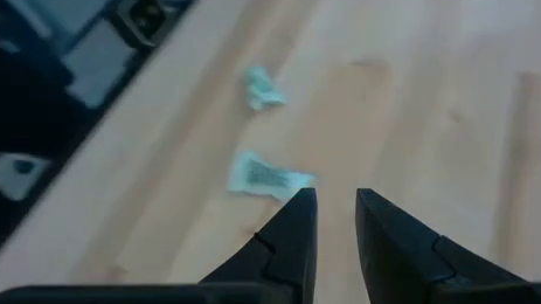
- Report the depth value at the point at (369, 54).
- 30.0 cm
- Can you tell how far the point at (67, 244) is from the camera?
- 28.3 cm
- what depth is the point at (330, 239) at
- 22.7 cm
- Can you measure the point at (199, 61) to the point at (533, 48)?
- 27.5 cm
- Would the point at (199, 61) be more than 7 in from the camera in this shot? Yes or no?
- yes
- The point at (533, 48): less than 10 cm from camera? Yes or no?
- no
